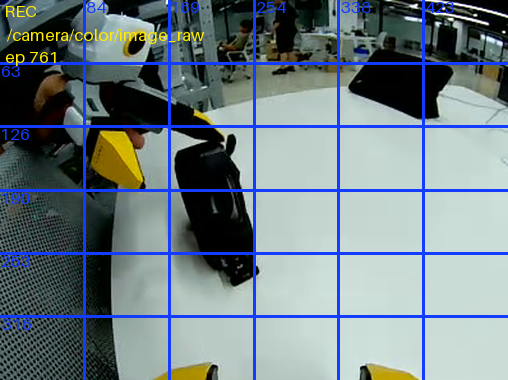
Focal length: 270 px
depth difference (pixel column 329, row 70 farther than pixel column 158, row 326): 363.6 cm
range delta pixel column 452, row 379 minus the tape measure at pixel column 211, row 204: -9.5 cm
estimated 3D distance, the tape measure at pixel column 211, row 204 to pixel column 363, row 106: 43.9 cm
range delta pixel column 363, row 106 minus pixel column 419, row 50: -377.0 cm
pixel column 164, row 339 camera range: 16.6 cm
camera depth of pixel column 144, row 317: 18.3 cm
